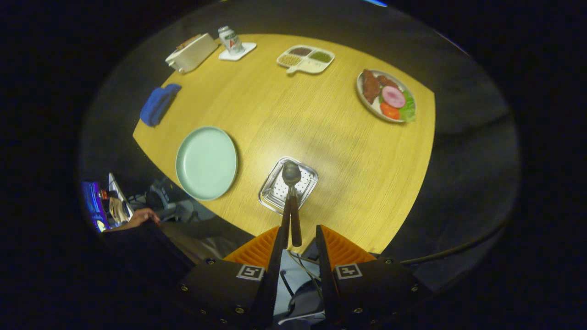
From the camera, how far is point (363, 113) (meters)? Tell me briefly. The camera is separated from point (363, 113) by 0.336 m.
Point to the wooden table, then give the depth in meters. (320, 133), 0.342 m
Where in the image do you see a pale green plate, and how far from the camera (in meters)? (206, 163), 0.352 m
